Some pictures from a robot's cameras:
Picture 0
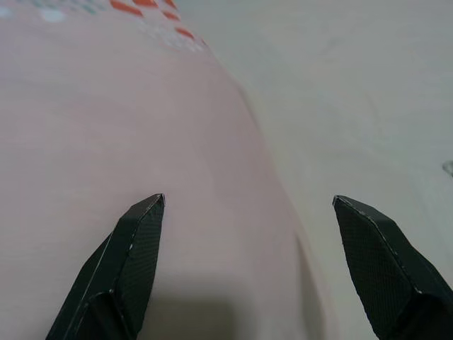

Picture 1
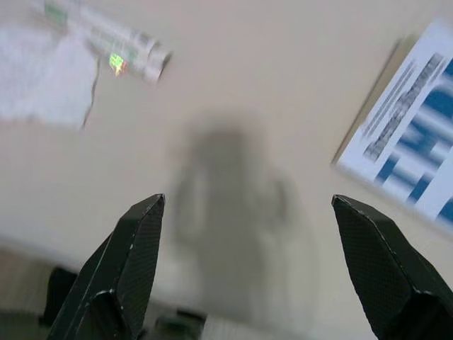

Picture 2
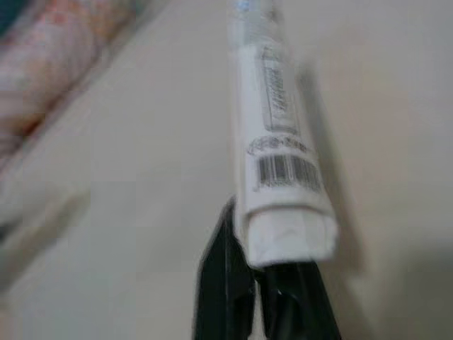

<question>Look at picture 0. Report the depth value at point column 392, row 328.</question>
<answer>7 centimeters.</answer>
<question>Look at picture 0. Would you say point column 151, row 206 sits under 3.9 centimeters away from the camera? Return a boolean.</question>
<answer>False</answer>
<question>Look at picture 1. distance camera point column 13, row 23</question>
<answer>27 centimeters.</answer>
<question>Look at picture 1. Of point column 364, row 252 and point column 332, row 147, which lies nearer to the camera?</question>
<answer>Point column 364, row 252.</answer>
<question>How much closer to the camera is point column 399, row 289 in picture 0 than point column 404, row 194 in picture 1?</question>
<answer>17 centimeters.</answer>
